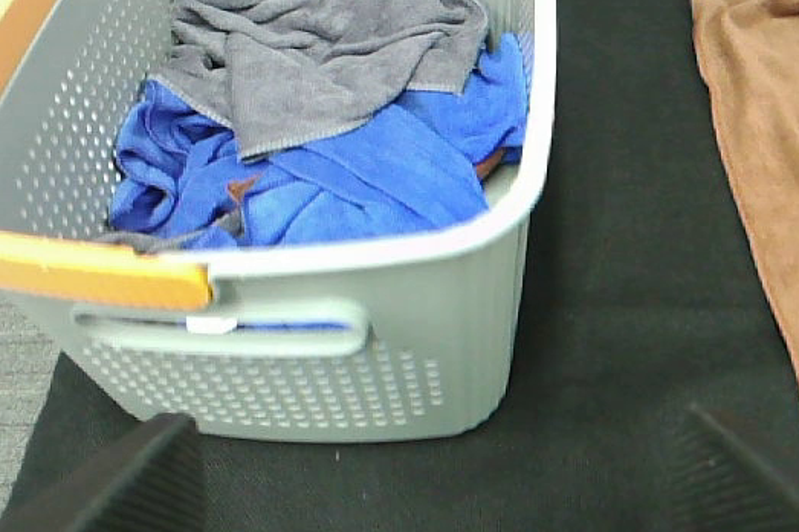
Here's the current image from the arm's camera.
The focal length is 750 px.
The blue cloth at (394,176) — depth, in centimeters? A rough figure will do. Answer: 45 centimetres
Does the extended centerline of the gripper come within 2 centimetres of the blue cloth at (394,176)? True or false? Answer: False
